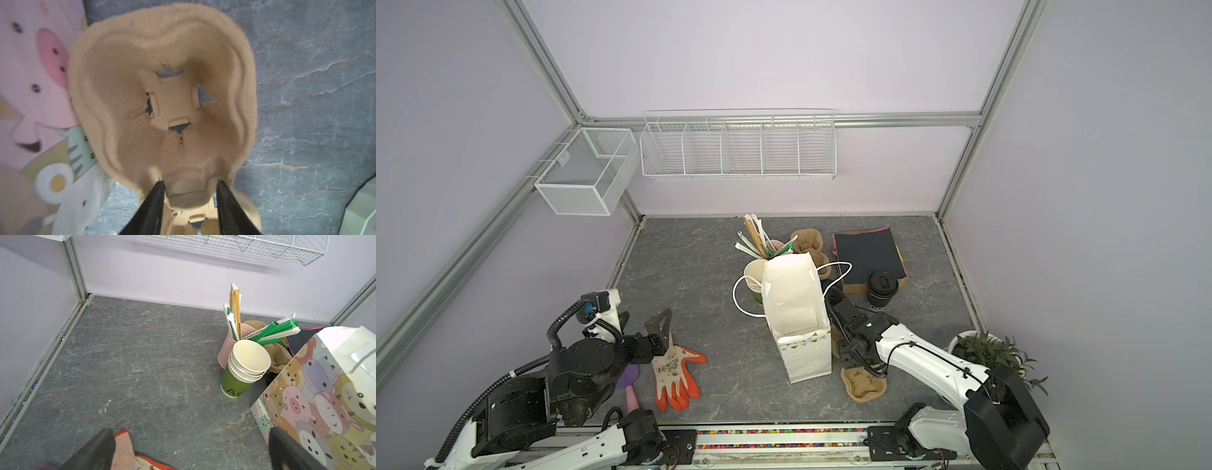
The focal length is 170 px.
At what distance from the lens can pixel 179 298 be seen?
0.716m

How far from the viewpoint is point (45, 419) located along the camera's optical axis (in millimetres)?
363

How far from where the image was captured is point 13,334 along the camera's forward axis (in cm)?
39.2

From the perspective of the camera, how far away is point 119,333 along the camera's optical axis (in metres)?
0.546

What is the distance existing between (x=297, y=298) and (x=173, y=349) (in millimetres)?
627

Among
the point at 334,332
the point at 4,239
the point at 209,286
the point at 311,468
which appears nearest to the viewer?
the point at 311,468

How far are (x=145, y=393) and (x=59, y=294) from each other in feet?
1.415

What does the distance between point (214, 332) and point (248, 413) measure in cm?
28.8

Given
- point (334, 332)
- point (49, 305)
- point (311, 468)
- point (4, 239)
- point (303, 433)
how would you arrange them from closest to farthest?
point (311, 468) < point (334, 332) < point (303, 433) < point (4, 239) < point (49, 305)

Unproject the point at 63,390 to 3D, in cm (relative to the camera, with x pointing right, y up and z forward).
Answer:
(-30.0, -8.6, 40.6)

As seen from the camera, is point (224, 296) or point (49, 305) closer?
point (49, 305)

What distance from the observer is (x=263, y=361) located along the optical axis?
396mm

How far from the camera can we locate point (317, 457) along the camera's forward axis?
282 mm

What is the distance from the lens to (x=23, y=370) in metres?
0.427

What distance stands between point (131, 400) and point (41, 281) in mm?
407

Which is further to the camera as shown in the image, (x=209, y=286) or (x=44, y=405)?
(x=209, y=286)

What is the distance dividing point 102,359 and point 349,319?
1.070m

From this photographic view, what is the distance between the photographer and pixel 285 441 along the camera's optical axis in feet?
0.275

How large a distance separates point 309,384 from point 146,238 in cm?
60.2

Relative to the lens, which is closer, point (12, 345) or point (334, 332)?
point (334, 332)

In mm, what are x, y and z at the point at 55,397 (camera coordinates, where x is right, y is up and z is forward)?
(-311, -98, 393)

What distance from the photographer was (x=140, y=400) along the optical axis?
0.423 meters

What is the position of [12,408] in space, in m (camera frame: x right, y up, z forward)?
(-0.414, -0.123, 0.396)
